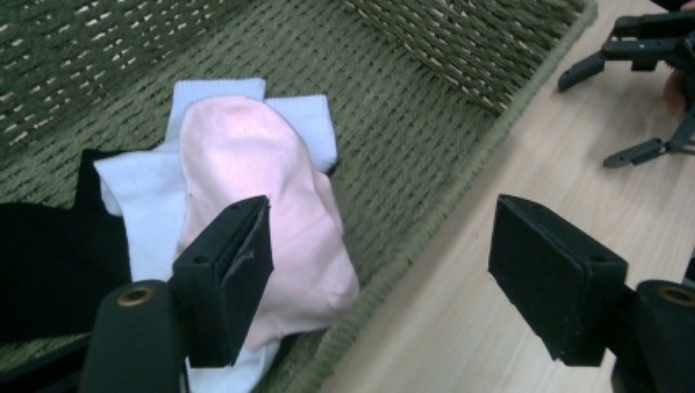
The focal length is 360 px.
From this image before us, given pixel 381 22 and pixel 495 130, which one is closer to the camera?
pixel 495 130

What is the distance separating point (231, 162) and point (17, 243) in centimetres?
13.1

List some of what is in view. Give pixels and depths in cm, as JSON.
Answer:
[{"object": "black cloth", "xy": [49, 262], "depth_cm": 20.4}, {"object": "pale pink sock", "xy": [290, 239], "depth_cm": 19.9}]

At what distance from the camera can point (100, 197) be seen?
226 mm

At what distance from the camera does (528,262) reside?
3.30 inches

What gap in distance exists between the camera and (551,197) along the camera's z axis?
293 millimetres

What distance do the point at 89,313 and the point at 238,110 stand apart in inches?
5.89

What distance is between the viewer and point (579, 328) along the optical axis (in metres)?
0.07

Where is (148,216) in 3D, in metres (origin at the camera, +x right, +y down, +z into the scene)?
(-0.117, 0.012, 0.208)

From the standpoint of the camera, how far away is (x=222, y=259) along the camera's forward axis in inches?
2.78

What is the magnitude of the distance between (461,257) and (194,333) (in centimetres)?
22.4

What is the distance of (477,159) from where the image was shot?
15.3 centimetres

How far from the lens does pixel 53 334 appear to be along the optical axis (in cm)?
20.2

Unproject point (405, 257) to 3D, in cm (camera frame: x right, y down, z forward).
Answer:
(2.2, 2.3, 13.4)

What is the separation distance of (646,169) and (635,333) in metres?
0.34

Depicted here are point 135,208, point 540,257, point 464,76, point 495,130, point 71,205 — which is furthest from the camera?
point 464,76

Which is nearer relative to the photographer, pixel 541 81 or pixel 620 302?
pixel 620 302

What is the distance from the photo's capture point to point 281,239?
19.7cm
